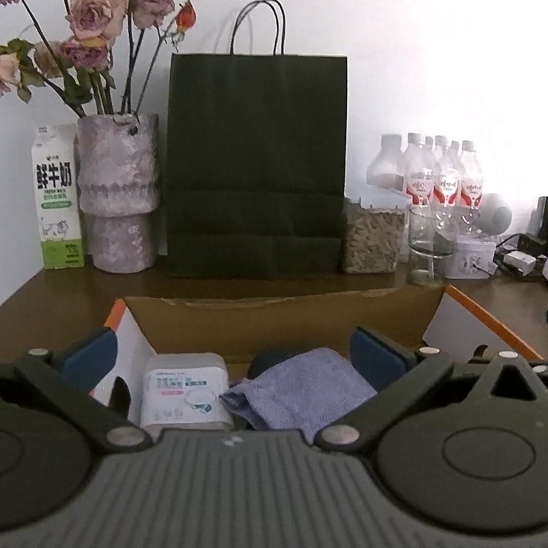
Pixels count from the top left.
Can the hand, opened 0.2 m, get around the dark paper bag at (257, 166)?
no
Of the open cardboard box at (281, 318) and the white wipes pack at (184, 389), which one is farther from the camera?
the open cardboard box
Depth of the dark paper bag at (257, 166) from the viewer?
around 0.502 m
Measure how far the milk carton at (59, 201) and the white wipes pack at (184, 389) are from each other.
around 0.415 m
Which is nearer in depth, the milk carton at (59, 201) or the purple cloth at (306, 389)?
the purple cloth
